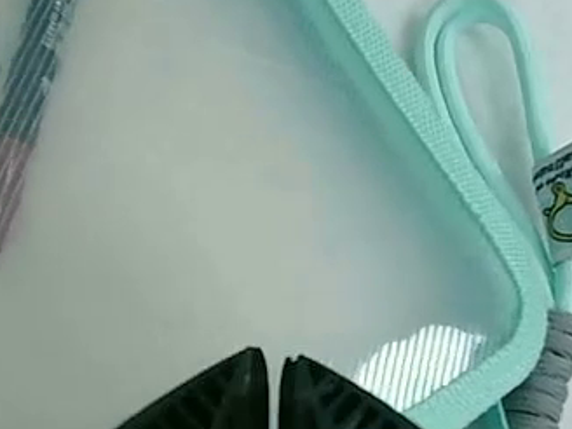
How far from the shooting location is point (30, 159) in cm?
20.9

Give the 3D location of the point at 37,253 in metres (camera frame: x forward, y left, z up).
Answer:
(0.200, 0.062, -0.010)

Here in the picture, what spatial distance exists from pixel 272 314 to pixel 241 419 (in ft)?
0.284

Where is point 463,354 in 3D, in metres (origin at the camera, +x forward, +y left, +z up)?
(0.213, -0.049, -0.039)

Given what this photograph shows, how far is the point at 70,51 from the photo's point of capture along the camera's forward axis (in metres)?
0.224

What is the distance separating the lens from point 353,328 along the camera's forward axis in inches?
8.29

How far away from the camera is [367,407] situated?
116mm

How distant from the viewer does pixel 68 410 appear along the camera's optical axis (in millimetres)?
187

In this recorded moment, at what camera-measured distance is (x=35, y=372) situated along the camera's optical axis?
0.621 ft

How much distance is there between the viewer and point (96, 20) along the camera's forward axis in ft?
0.752

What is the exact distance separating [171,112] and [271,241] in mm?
46

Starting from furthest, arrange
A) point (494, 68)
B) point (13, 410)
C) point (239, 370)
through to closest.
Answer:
point (494, 68), point (13, 410), point (239, 370)

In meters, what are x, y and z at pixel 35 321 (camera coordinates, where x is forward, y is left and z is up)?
(0.194, 0.061, -0.026)

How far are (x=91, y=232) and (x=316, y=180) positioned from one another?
6.3cm

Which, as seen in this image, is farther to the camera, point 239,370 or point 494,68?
point 494,68

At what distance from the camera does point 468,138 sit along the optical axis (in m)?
0.238

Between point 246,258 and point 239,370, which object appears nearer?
point 239,370

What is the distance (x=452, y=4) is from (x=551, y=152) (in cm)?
5.7

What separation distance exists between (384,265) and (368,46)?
6.4 centimetres

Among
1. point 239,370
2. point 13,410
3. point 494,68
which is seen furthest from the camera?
point 494,68

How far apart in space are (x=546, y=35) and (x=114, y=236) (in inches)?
6.21

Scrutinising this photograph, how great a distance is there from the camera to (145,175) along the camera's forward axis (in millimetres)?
215
